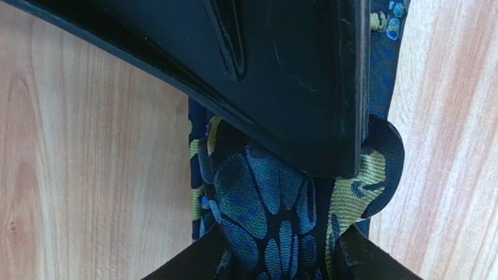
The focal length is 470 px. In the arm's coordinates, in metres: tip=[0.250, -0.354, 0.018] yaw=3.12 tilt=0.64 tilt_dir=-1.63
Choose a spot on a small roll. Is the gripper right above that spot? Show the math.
Small roll: pixel (265, 201)
Where the gripper would land: (286, 210)
Offset right in the image: about -0.005 m
Offset up in the image: about 0.019 m
Image right, in the arm's axes = (cos(yaw), sin(yaw)) = (cos(3.12), sin(3.12)) = (-1.000, 0.022)
Image up, in the arm's axes = (-sin(yaw), cos(yaw)) = (-0.022, -1.000)
Move = offset right * image right + offset up * image up = -0.005 * (-1.000, 0.022) + 0.019 * (-0.022, -1.000) = (0.005, -0.019) m
Goal = tip + move = (0.250, -0.354) + (0.005, -0.019) = (0.255, -0.373) m
Length of the move = sqrt(0.005^2 + (-0.019)^2) = 0.01965 m
Lined up (within 0.02 m)? 0.01965 < 0.02, so yes
